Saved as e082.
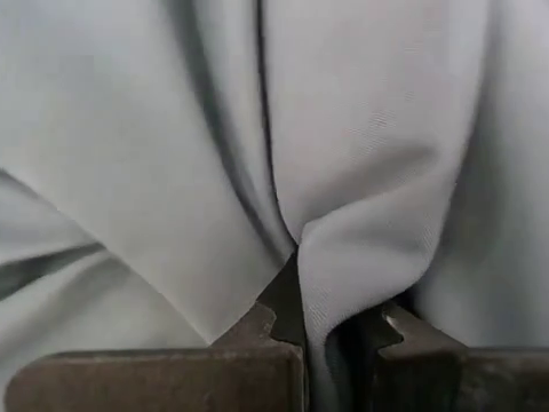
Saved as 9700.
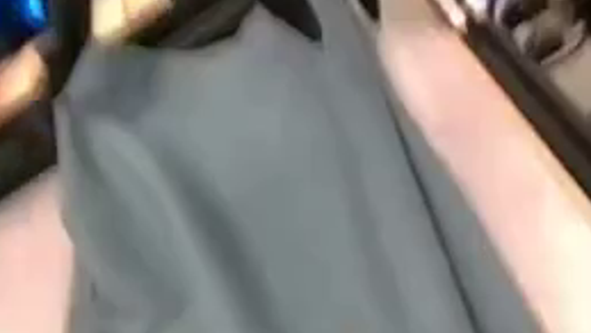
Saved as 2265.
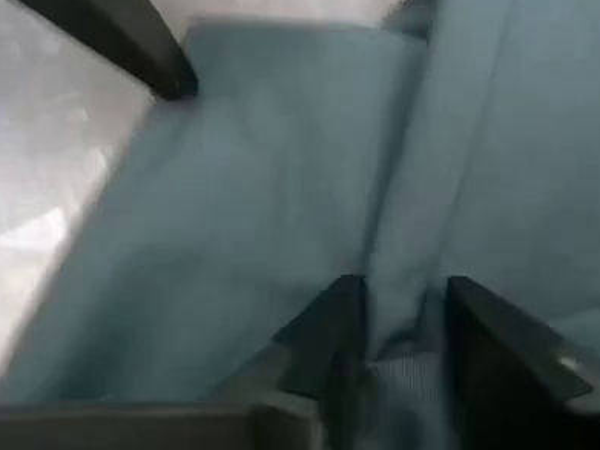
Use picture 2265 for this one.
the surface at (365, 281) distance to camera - 0.106 m.
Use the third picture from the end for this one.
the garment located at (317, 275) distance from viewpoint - 0.082 m.
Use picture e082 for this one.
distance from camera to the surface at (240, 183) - 0.113 m.
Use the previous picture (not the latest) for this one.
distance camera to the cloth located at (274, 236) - 0.369 m.
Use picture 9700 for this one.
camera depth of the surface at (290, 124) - 0.420 m.
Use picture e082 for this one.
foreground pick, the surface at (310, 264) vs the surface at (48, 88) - The surface at (310, 264).
